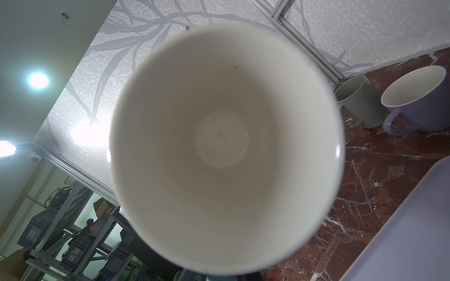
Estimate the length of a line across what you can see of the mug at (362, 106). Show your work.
Actual span ≈ 13.4 cm
Edge pixels: (353, 77), (369, 128)
Apparent span = √((369 − 353)² + (128 − 77)²) = 53 px
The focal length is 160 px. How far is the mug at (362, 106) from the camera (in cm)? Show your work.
Depth = focal length × actual span ÷ apparent span = 160 × 13.4 ÷ 53 = 40.5 cm
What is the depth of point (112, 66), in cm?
67.6
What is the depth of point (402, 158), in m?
0.325
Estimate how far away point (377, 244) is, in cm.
27.7
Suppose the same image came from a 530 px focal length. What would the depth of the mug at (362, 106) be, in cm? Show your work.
Depth = focal length × actual span ÷ apparent span = 530 × 13.4 ÷ 53 = 134.0 cm
